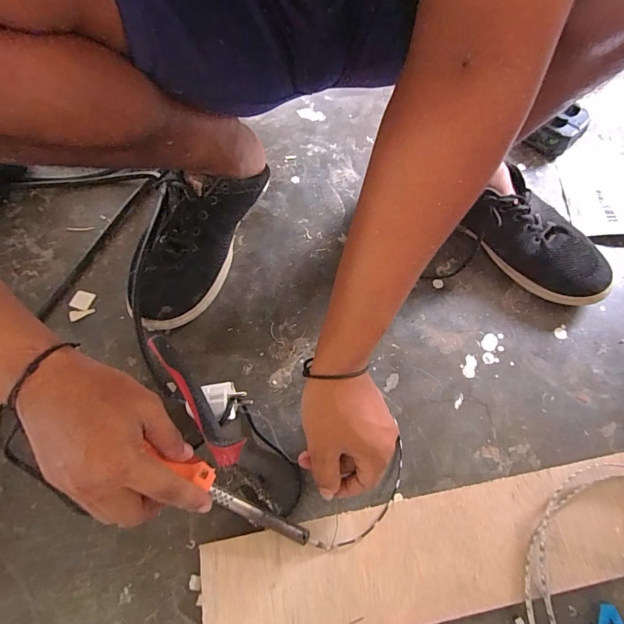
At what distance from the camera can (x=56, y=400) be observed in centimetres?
27.5

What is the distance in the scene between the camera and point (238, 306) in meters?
0.47

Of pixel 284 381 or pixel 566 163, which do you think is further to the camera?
pixel 566 163

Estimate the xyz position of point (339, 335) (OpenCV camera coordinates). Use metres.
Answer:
(0.021, 0.017, 0.294)

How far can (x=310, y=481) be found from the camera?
379 mm

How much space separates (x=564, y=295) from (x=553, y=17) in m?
0.31

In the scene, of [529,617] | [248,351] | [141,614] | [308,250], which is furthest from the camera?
[308,250]

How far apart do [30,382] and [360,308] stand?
0.730 ft

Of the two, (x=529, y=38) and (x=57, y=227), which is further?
(x=57, y=227)

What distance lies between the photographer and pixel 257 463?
39.2 centimetres

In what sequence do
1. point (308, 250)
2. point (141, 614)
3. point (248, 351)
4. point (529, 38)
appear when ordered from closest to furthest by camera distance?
point (529, 38) < point (141, 614) < point (248, 351) < point (308, 250)

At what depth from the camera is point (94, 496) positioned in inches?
10.89

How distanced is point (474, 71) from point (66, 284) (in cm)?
47.8

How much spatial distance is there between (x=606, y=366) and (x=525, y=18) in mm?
370

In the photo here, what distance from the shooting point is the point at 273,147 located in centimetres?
59.8

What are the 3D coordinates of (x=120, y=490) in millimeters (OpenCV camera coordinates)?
(-131, 123, 283)

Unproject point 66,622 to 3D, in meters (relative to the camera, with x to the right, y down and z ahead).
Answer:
(-0.202, 0.259, 0.340)

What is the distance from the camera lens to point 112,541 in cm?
36.7

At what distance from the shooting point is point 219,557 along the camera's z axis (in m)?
0.34

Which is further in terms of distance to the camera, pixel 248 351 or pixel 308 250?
pixel 308 250

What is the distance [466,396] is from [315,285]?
0.21 metres

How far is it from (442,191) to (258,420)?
28.0cm

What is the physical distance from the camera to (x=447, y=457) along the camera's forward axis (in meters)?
0.38
